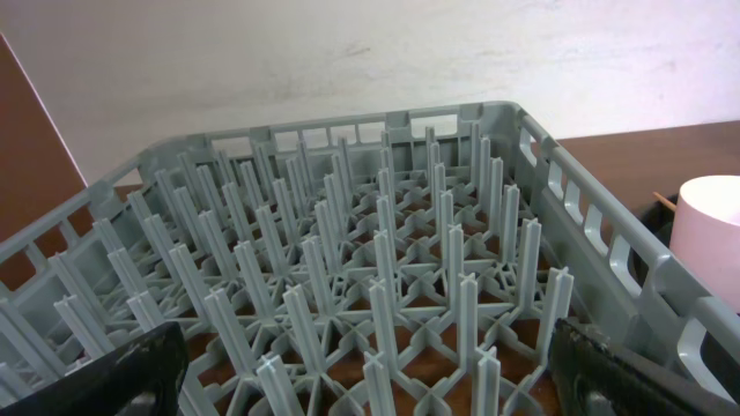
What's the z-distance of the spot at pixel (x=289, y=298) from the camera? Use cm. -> I'd estimate 22.9 cm.
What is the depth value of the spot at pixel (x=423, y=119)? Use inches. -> Maybe 19.7 in.
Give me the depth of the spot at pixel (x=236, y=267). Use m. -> 0.400 m or so.
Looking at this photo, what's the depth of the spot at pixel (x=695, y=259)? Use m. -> Maybe 0.270 m.
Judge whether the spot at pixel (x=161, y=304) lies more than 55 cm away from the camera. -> No
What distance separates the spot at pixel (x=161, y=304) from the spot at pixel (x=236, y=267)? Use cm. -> Best guess: 7.9 cm.
